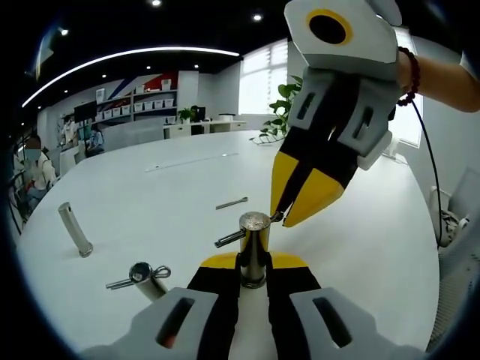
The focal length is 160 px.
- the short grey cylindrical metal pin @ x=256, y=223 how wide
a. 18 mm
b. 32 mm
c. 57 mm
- a.
